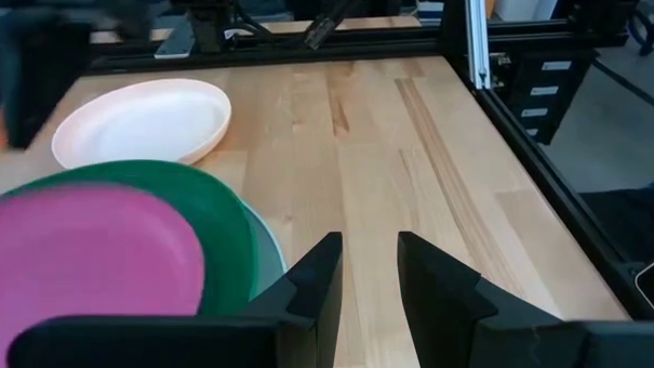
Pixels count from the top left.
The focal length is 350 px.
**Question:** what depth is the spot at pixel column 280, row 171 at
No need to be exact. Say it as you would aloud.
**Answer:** thirty-six centimetres

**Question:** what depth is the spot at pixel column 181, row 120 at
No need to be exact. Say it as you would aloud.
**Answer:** forty-three centimetres

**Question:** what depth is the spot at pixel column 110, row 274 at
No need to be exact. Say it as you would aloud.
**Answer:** twenty-five centimetres

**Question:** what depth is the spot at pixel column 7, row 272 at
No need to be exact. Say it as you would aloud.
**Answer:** twenty-four centimetres

